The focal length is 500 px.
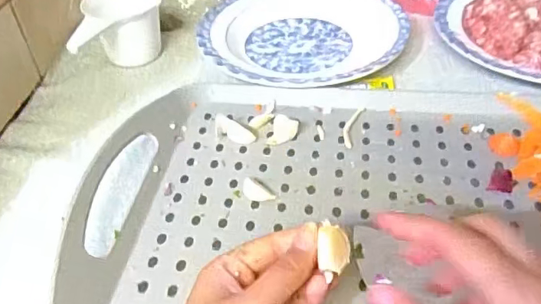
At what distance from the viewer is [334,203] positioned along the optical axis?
386mm

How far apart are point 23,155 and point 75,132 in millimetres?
50

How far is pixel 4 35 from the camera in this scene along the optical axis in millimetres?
461

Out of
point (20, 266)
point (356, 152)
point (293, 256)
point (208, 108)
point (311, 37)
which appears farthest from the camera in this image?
point (311, 37)

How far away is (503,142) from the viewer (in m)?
0.420

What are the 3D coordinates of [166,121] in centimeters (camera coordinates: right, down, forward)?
(-9.3, -2.7, 44.8)

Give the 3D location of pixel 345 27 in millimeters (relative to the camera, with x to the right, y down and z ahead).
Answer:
(86, -141, 575)

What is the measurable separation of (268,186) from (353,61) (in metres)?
0.196

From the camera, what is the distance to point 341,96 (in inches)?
18.70

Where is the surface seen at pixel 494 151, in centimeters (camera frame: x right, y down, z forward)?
(18.3, 0.0, 41.5)

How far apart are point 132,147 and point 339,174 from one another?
183 millimetres

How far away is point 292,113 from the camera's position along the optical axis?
0.462 meters

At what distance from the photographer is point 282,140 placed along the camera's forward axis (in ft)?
1.439

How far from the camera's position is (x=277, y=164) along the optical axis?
1.379 feet

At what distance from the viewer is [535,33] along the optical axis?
0.489 meters

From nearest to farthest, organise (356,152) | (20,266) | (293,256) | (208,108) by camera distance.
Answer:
(293,256), (20,266), (356,152), (208,108)

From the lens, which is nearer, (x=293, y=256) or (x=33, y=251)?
(x=293, y=256)

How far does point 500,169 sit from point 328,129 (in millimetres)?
143

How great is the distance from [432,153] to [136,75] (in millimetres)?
311

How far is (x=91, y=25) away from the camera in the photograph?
1.594 feet

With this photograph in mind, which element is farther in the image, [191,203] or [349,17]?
[349,17]

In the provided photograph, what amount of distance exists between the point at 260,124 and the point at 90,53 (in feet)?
0.793

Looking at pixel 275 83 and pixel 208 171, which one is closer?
pixel 208 171
